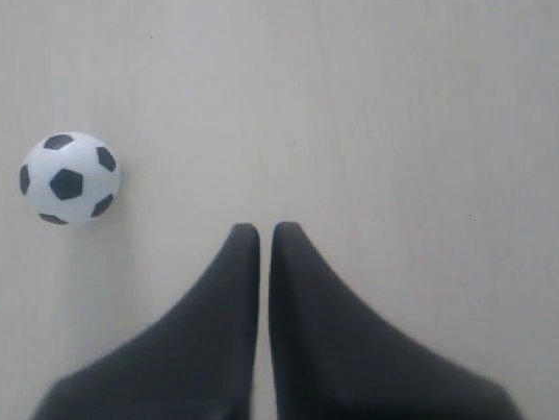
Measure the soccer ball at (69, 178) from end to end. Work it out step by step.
Physical size ≈ 3.4 cm
Edge pixels: (49, 137), (90, 220)
Apparent size = sqrt((90 - 49)^2 + (220 - 137)^2) = 93 px
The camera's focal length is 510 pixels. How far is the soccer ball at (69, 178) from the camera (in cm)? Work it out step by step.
Distance = focal length * physical size / apparent size = 510 * 3.4 / 93 = 18.6 cm
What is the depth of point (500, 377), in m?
0.165
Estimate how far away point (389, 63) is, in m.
0.176
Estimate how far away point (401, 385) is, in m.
0.056
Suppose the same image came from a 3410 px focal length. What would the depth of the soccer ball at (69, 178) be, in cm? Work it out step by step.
Distance = focal length * physical size / apparent size = 3410 * 3.4 / 93 = 124.7 cm
